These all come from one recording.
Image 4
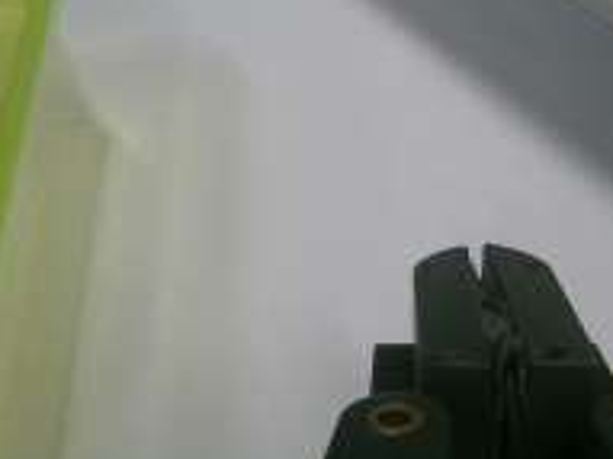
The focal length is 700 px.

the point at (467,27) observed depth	21 centimeters.
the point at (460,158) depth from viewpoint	19 centimeters.
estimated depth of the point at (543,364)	7 centimeters.
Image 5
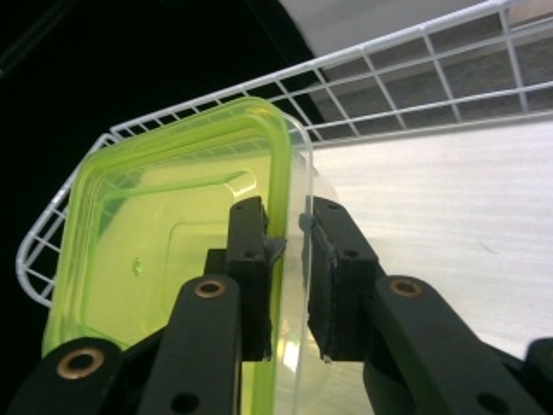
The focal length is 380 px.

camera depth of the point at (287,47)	158 centimeters.
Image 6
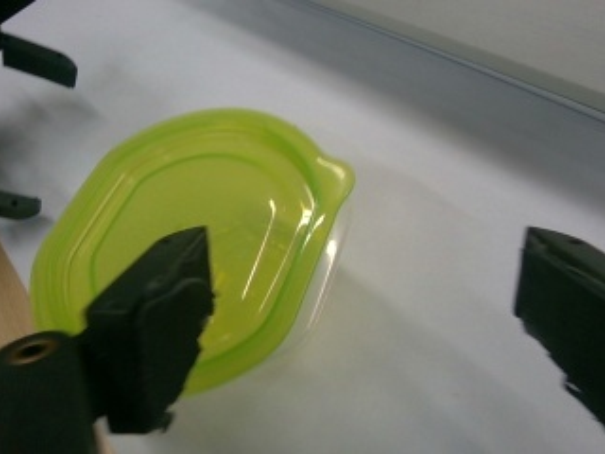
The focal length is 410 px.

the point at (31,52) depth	26 centimeters.
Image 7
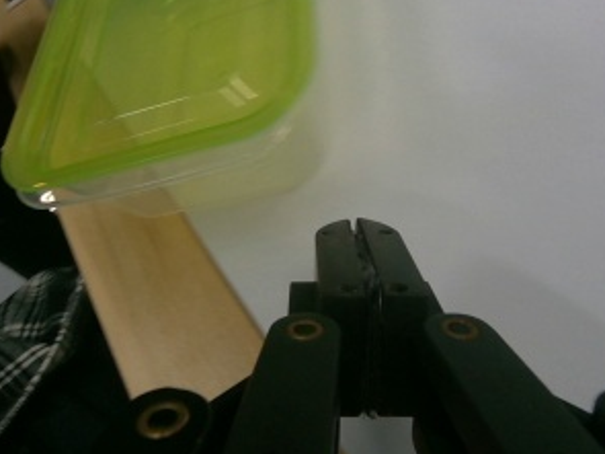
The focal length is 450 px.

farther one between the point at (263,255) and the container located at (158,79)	The container located at (158,79).
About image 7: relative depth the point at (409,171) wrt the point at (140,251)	-3 centimeters.
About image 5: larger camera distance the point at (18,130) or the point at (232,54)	The point at (232,54).
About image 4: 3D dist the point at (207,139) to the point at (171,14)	6 centimeters.
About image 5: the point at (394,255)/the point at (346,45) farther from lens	The point at (346,45).
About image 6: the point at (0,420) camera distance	5 centimeters.
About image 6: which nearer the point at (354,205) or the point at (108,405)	The point at (108,405).
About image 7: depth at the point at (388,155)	16 centimeters.
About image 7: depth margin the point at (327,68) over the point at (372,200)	3 centimeters.
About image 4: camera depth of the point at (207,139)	22 centimeters.
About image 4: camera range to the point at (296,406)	17 centimeters.
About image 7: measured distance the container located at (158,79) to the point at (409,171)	14 centimeters.
